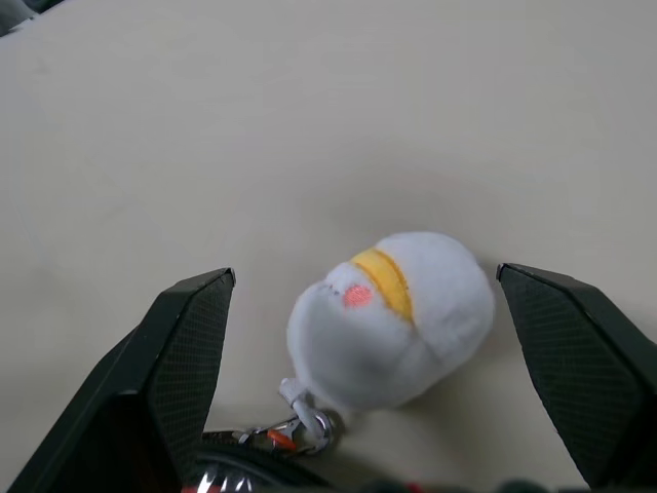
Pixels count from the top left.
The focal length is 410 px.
How far into the scene is the surface at (111, 355), counting from the camera?
Answer: Around 6.4 centimetres.
Can you tell if the small white plush charm at (395, 313) is more than 20 centimetres away from the camera?
Answer: nope
Would the surface at (381, 346) be more than 29 centimetres from the camera in this shot?
Answer: nope
Find the distance between the surface at (332, 441) and the camera.
Answer: Depth: 13.9 centimetres.
camera to the surface at (386, 440) distance pls
Answer: Close to 13.2 centimetres.
